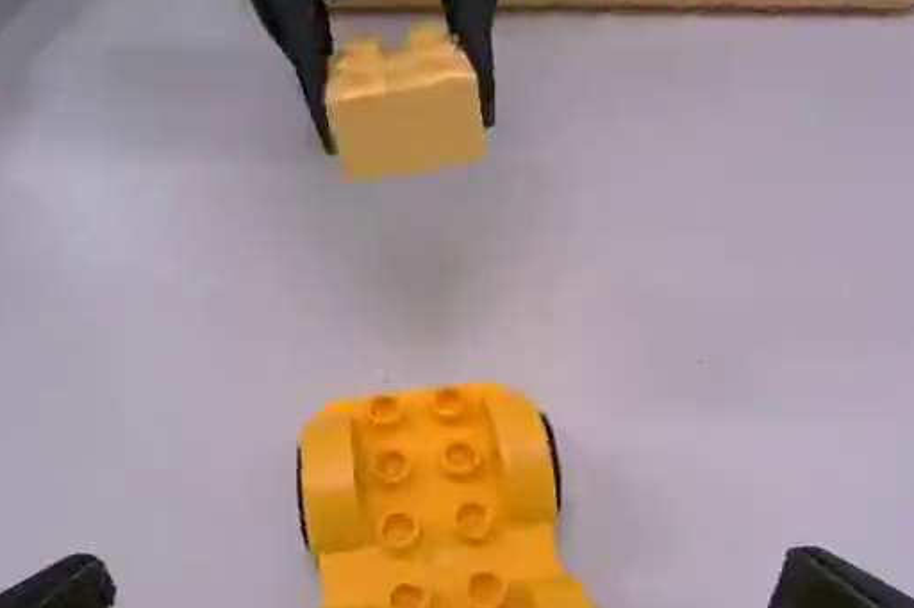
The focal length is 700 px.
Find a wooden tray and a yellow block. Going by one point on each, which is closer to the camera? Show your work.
Wooden tray: pixel (754, 0), depth ~ 36.2 cm
Yellow block: pixel (406, 116), depth ~ 14.7 cm
Comparison: 14.7 < 36.2
Closer: yellow block
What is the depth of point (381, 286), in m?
0.236
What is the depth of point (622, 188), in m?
0.271
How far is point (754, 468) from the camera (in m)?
0.189
